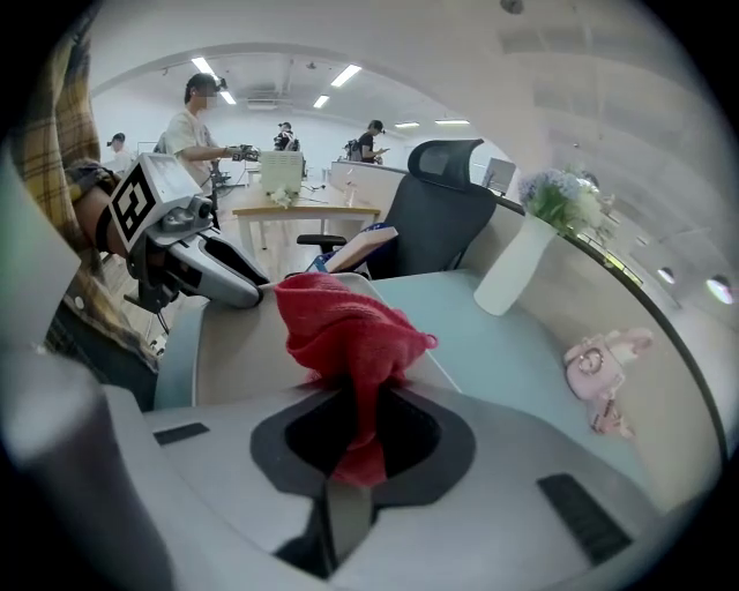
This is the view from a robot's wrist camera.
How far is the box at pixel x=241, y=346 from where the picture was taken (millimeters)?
The camera is 132 millimeters from the box at pixel x=241, y=346.

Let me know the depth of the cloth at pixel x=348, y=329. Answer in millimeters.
94 millimeters from the camera.

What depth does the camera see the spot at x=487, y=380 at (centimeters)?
Depth: 23.2 centimeters.

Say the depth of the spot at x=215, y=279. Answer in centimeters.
About 12.7 centimeters.

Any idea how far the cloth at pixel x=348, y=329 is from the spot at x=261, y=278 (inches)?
I'd say 5.8 inches.

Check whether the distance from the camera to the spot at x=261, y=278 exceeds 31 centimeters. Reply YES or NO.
NO

